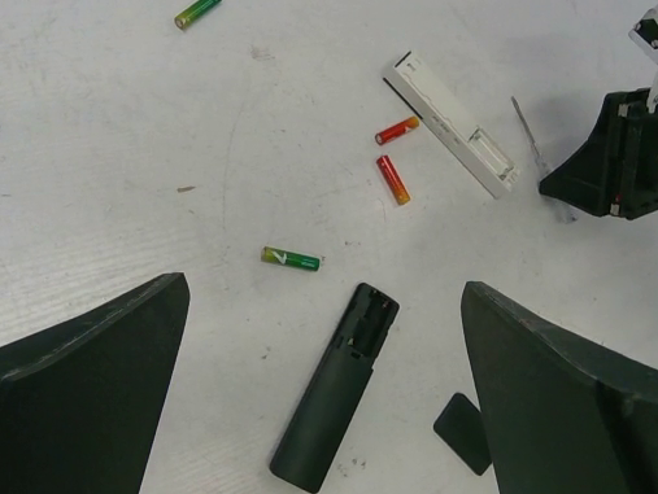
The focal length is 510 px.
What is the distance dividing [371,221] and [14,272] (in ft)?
0.826

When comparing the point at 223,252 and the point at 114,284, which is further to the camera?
the point at 223,252

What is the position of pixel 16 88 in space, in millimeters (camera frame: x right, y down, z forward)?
(-208, -105, 337)

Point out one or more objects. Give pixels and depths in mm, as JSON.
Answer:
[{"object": "small squarish black cover", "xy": [460, 431], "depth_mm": 402}, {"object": "remote control", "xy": [335, 385], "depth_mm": 364}]

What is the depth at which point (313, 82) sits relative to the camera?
1.374 ft

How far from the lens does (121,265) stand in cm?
34.1

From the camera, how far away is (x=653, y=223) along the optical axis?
0.536 m

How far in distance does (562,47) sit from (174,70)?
1.344 feet

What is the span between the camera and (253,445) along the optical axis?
350 millimetres

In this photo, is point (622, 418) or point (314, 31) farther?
point (314, 31)

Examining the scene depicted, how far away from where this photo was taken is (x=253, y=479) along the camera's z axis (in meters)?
0.346

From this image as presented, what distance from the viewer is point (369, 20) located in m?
0.451

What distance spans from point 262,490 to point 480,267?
0.249 m

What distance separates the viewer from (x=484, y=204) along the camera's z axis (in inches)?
18.06

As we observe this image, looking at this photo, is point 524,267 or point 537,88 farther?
point 537,88

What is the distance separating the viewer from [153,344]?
0.128 metres

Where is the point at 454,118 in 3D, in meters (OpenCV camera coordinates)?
(0.109, -0.111, 0.437)

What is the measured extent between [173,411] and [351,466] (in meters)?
0.133
